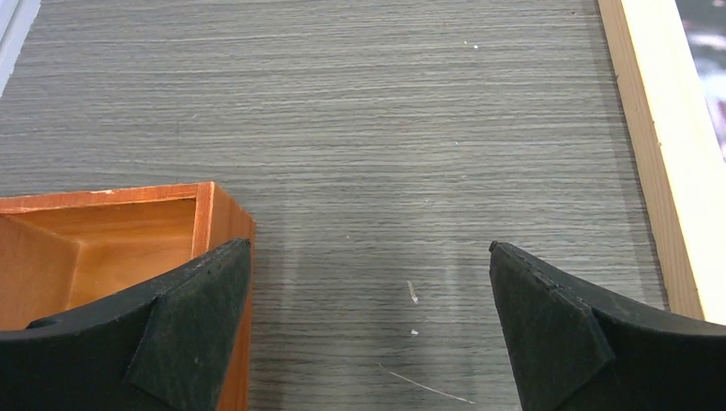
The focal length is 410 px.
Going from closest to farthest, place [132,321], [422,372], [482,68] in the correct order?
[132,321], [422,372], [482,68]

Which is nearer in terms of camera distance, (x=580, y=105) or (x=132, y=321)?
(x=132, y=321)

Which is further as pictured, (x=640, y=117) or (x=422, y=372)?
(x=640, y=117)

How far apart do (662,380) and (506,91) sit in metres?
0.185

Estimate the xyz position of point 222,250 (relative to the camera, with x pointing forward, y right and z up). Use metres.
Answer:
(0.133, -0.045, -0.014)

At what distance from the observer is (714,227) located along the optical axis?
0.550 feet

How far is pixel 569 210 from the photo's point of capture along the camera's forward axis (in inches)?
7.52

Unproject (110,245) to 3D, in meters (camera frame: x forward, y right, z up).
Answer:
(0.203, -0.125, -0.020)

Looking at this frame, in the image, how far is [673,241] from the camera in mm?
170

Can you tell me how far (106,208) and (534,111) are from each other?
20.7 centimetres

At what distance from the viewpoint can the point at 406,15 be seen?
24.4 cm

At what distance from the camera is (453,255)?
0.189 metres

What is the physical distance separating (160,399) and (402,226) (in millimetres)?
127

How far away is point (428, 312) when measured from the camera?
18.0 centimetres

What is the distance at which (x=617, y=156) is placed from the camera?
19.9cm

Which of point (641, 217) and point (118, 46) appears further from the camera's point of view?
point (118, 46)

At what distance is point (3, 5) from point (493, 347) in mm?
370

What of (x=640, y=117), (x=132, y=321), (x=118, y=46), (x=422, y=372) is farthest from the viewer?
(x=118, y=46)

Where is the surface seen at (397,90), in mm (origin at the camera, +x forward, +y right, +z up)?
(225, 19, 64)

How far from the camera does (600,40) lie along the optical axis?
226mm

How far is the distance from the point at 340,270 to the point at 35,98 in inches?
8.40

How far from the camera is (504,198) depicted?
0.196m

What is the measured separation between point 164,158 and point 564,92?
0.720ft
